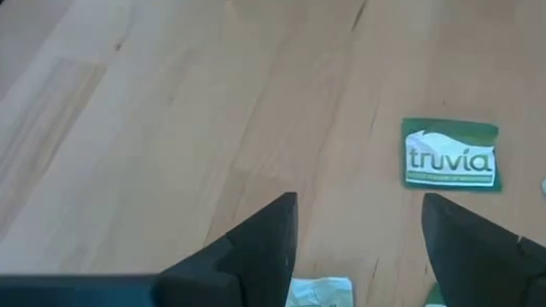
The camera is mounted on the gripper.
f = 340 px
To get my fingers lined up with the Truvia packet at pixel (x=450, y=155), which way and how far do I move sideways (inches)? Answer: right 2.2 inches
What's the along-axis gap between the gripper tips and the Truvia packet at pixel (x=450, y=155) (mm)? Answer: 73 millimeters
